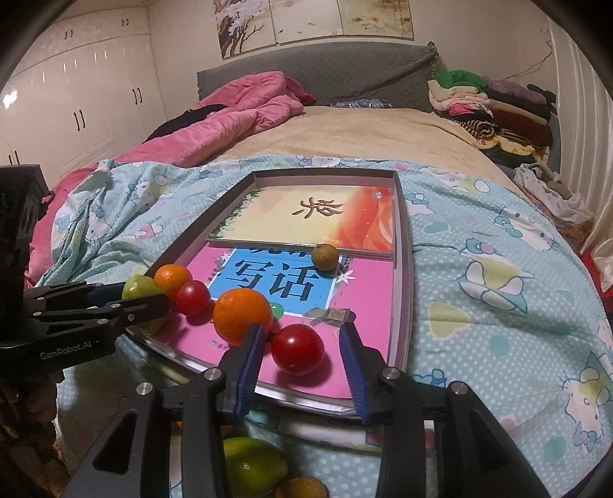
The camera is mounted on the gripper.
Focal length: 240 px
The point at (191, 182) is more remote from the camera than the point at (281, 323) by 26.5 centimetres.
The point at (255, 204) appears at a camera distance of 30.3 centimetres.
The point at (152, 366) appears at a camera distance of 14.0 centimetres.
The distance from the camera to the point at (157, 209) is 36.7 centimetres.
